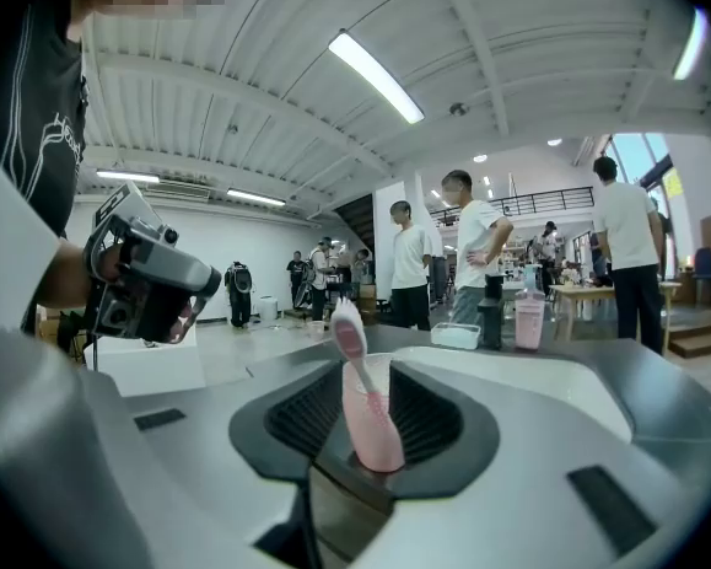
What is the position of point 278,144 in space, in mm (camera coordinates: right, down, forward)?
(-1086, -1910, 2058)

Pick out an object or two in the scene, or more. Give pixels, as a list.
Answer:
- toothbrush handle (373, 400)

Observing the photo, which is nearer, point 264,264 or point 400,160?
point 400,160

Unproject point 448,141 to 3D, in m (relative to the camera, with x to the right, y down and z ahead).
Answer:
(1.305, -1.986, 2.000)

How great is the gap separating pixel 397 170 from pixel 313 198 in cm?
179.4

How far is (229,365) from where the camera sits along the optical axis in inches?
73.54

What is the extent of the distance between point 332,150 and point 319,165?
0.432m

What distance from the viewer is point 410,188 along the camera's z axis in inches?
101.32

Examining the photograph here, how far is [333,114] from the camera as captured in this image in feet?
5.375

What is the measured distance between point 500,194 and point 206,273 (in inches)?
265.80

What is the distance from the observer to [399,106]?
1.222 metres

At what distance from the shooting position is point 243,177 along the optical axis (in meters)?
2.573

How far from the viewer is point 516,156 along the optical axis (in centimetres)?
303.8

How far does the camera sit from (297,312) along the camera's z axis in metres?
4.004

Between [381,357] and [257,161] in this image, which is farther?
[257,161]

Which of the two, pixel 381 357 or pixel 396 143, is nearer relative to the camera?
pixel 381 357

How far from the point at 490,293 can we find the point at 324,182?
360.1cm

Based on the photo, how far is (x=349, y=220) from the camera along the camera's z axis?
4225 mm
